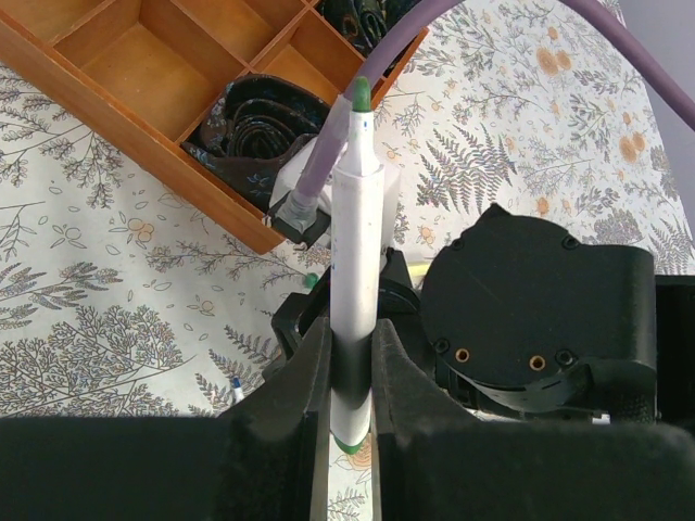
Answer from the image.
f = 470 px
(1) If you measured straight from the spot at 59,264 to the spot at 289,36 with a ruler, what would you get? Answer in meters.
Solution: Approx. 0.244 m.
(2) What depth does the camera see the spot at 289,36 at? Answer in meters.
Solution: Approx. 0.381 m.
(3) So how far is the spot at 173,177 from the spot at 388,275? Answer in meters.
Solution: Approx. 0.164 m.
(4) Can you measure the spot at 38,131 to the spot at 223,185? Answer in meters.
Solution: Approx. 0.121 m.
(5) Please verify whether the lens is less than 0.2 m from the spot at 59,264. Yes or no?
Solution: No.
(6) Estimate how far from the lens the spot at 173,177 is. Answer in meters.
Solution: Approx. 0.314 m.
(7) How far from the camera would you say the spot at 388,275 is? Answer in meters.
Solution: Approx. 0.250 m.
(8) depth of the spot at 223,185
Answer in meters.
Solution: Approx. 0.298 m.
